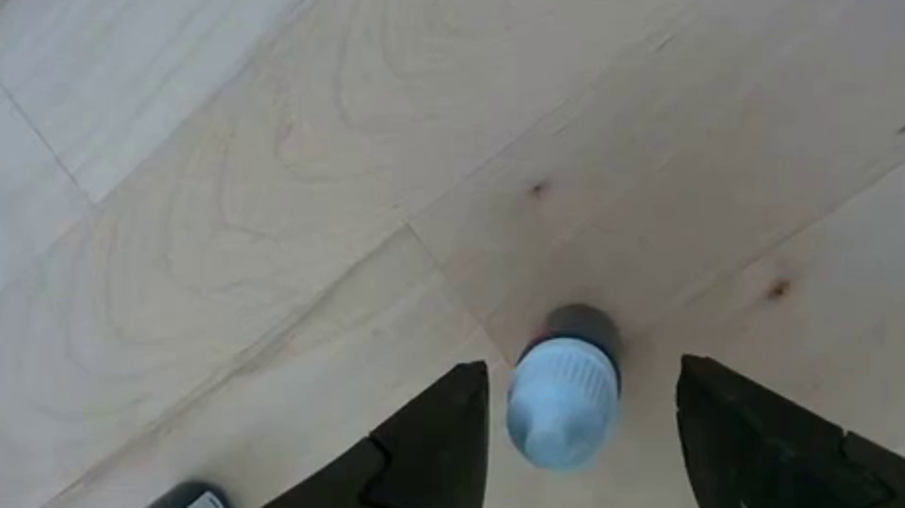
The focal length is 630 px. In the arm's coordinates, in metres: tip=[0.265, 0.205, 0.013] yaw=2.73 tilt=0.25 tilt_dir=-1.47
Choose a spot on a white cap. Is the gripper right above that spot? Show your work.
White cap: at (564, 385)
Where the gripper would land: (578, 374)
Offset right in the picture ≈ -0.001 m
Offset up in the picture ≈ 0.002 m
Picture right, in the arm's axes = (cos(yaw), sin(yaw)) = (cos(2.73), sin(2.73)) = (-0.916, 0.400)
Picture up, in the arm's axes = (-sin(yaw), cos(yaw)) = (-0.400, -0.916)
Move = offset right · picture right + offset up · picture up = -0.001 · (-0.916, 0.400) + 0.002 · (-0.400, -0.916) = (0.000, -0.002) m
Target = tip + move = (0.265, 0.205) + (0.000, -0.002) = (0.265, 0.203) m
Length of the move = √(0.000² + (-0.002)²) = 0.002 m
Lined up (within 0.02 m)? 0.002 < 0.02, so yes
